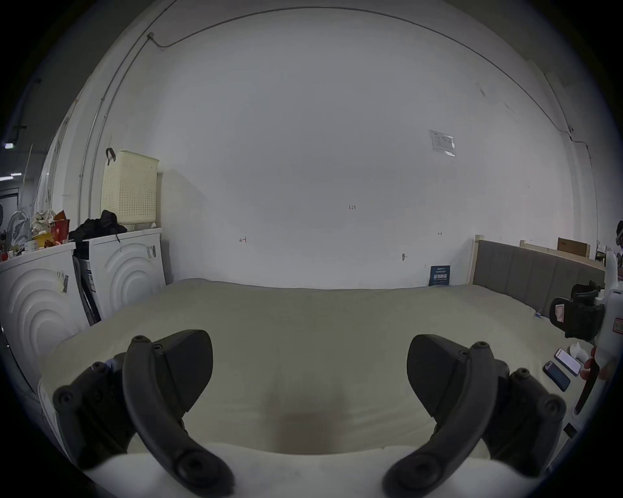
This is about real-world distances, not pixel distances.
Query: How far is the spot at (338, 247) away from the spot at (204, 246)?
Result: ~851 mm.
Query: Camera-to-spot at (266, 361) range?
Result: ~429 mm.
Query: Is the spot at (227, 169) nearer than 2000 mm to the camera or not? (Y/N)
Result: Y.
Query: Looking at this photo, what's the depth of the spot at (338, 247)?
Result: ~1044 mm.
Query: what's the real distance the spot at (439, 240) to the spot at (266, 361)
Result: ~1183 mm.
Query: How far away from the viewer does the spot at (186, 234) sit?
Result: ~1065 mm.
Query: How far into the scene is the spot at (204, 246), counting from the camera?
Result: ~1072 mm.
Query: Tell me if the spot at (420, 231) is nearer to the camera than 2400 mm. (Y/N)
Result: Y.
